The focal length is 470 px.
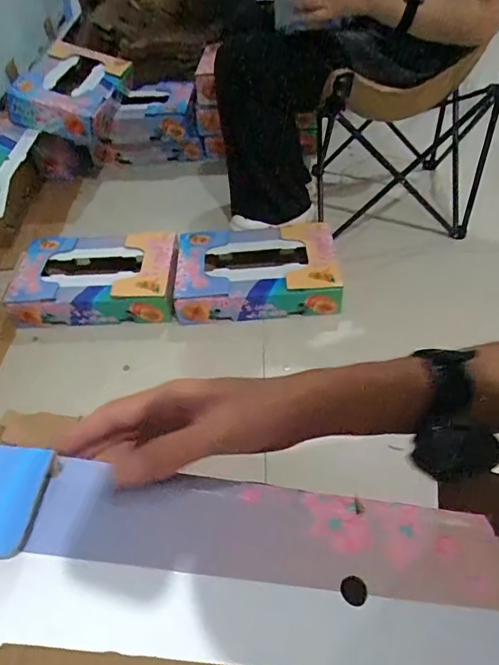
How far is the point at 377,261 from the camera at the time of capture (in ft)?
4.027

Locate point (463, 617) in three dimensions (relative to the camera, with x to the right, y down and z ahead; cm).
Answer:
(11.5, 15.3, 25.4)

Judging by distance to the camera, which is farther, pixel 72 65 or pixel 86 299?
pixel 72 65

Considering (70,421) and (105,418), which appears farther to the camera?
(70,421)

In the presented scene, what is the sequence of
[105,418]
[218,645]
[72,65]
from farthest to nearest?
[72,65], [105,418], [218,645]

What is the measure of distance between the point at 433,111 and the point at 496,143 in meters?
0.192

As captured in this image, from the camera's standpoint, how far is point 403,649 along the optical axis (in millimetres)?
241

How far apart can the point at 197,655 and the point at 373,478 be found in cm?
20.9

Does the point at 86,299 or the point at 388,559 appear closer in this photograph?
the point at 388,559

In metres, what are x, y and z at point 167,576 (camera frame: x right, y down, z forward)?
(-0.042, 0.126, 0.244)

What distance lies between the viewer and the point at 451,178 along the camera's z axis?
1.484 m

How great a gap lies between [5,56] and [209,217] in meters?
0.848

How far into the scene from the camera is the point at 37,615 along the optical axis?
0.730 ft

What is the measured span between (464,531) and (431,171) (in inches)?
53.31

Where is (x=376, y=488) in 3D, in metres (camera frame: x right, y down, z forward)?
(0.104, 0.128, 0.390)

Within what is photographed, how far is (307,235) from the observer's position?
120.2 cm

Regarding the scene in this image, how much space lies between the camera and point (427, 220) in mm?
1312

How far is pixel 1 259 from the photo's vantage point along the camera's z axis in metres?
1.354

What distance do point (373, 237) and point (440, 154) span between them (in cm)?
32.5

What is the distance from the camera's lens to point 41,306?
116.8 cm

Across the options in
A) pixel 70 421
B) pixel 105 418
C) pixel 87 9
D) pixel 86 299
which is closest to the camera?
pixel 105 418

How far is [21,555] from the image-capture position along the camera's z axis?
0.237 metres

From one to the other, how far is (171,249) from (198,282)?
155 millimetres
